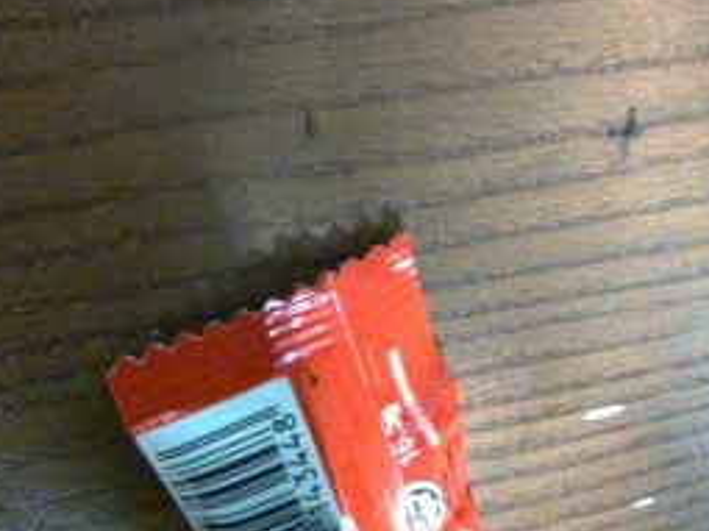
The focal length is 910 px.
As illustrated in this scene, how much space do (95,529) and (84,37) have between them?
0.05 metres

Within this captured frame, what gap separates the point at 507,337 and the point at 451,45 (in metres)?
0.04

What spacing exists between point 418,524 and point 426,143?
0.04m

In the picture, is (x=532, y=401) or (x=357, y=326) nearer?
(x=357, y=326)

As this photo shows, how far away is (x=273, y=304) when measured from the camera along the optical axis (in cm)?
8.7

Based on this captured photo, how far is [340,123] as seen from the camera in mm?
89

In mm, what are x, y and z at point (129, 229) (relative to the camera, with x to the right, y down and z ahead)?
(-21, -3, 83)

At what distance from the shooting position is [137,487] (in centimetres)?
9.2

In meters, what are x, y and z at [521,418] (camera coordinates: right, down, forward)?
(0.020, 0.018, 0.112)

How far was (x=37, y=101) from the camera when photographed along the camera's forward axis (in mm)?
75

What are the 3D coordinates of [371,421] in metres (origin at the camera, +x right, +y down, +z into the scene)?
(0.001, 0.016, 0.092)

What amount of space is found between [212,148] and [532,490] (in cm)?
6.2

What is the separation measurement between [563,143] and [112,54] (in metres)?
0.05

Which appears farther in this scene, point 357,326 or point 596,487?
point 596,487

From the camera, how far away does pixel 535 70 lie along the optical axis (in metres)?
0.10

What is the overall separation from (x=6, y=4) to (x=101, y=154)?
15mm

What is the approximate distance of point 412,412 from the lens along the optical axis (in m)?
0.10

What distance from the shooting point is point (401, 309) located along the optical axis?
0.311 ft

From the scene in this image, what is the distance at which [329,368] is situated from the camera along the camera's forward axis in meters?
0.09

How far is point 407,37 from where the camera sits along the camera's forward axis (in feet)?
0.29

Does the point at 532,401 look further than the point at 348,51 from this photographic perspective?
Yes
